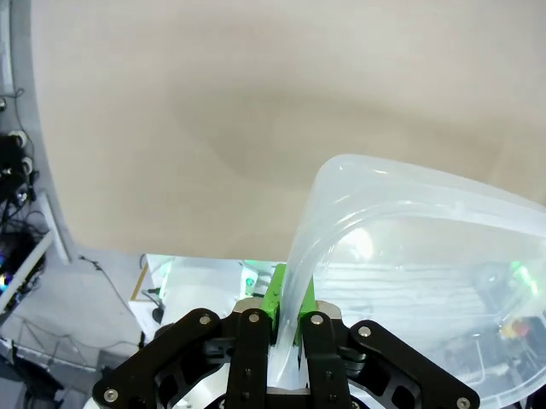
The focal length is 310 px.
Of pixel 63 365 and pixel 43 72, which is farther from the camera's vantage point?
pixel 63 365

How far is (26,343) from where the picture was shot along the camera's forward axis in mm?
2208

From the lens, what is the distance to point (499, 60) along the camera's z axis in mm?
245

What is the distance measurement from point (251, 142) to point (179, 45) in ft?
0.39

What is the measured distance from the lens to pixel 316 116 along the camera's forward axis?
0.951ft

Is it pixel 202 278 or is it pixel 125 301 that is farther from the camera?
pixel 125 301

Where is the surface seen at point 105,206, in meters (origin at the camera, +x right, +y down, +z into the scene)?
(-0.207, -0.003, 0.345)

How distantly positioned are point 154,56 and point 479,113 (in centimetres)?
34.5

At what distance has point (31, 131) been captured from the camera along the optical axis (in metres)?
1.14

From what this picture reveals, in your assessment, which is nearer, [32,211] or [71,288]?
[32,211]

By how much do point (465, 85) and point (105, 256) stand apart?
1776mm

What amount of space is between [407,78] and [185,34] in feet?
0.71

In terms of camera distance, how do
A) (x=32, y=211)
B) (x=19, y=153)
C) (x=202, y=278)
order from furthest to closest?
(x=32, y=211) > (x=19, y=153) > (x=202, y=278)

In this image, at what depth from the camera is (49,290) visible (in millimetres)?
1726

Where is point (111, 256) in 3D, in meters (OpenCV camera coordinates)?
(-0.904, 0.263, 1.557)

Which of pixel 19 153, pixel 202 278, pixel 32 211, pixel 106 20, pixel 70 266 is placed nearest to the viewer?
pixel 106 20

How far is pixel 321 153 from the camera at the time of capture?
0.31 metres

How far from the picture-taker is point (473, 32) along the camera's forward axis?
232 millimetres

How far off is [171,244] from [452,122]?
36.4cm

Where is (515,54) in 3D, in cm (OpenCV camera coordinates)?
(27.3, -17.4, 23.7)

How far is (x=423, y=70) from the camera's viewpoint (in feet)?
0.85

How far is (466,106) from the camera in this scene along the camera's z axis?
27.7cm

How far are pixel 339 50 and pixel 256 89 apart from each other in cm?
8.6
